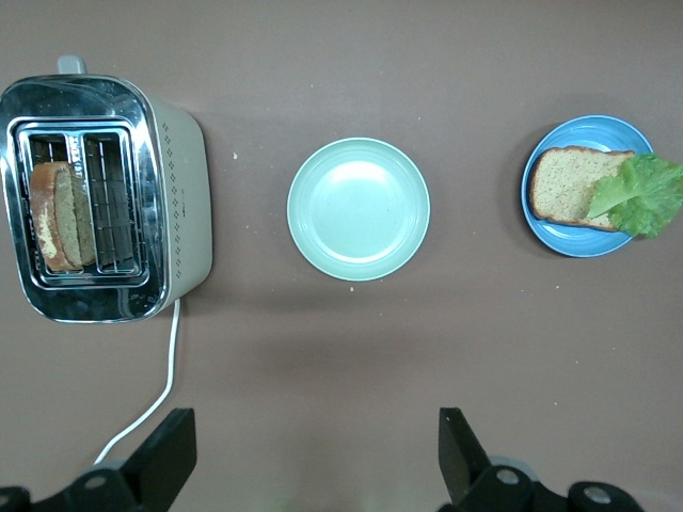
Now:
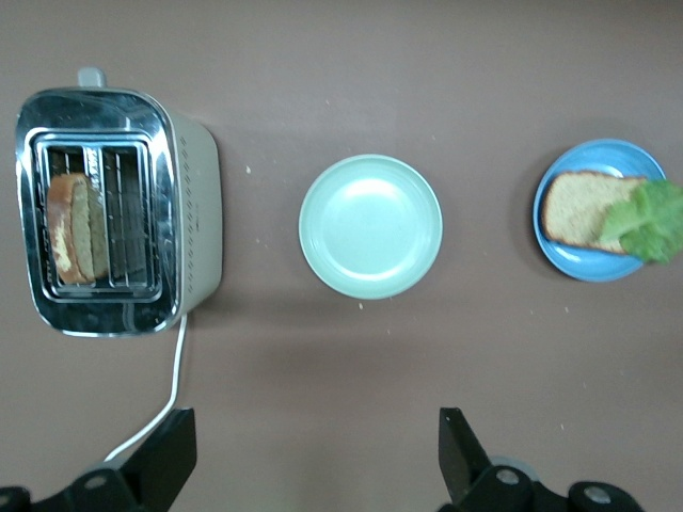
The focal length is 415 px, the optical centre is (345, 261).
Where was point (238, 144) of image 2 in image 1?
[224, 130]
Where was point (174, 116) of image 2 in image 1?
[156, 103]
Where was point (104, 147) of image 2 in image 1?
[85, 135]
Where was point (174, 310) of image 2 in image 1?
[163, 295]
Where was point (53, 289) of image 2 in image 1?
[42, 278]
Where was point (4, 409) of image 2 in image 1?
[4, 400]
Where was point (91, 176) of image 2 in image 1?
[74, 164]
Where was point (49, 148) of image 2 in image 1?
[31, 137]
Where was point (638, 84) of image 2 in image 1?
[624, 58]
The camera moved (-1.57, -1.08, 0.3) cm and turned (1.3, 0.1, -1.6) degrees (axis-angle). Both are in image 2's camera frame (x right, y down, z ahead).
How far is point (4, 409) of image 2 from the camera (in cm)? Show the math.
Same point in image 1: (4, 400)
Lens distortion: small
Without the rotation = (4, 400) rotated by (-1.3, -0.1, 1.6) degrees = (-4, 401)
Shift in x = -4 − 4 = -8 px, too small to triangulate
Estimated depth ≈ 62.1 cm
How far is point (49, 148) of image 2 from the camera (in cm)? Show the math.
Same point in image 1: (31, 137)
Lens distortion: small
Without the rotation = (31, 137) rotated by (-1.3, -0.1, 1.6) degrees = (35, 138)
Shift in x = 35 − 49 = -14 px
Pixels from centre = 35 − 345 = -310 px
Depth = (focal length × move right − pixels from centre × move ahead) ÷ shift = (415 × (-1.57) − (-310) × 0.3) ÷ (-14) = (-651.55 − (-93)) ÷ (-14) = -558.55 ÷ (-14) = 39.9 cm
